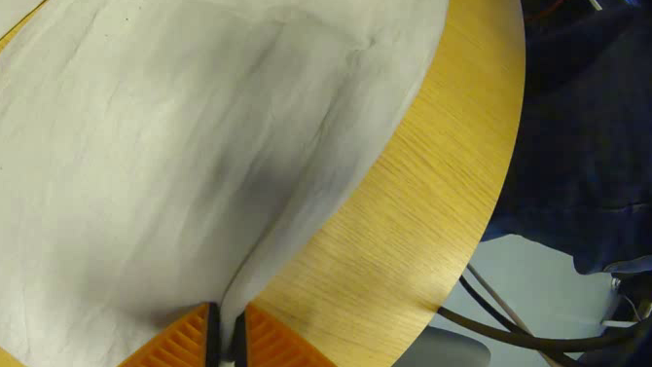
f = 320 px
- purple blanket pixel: not in the image
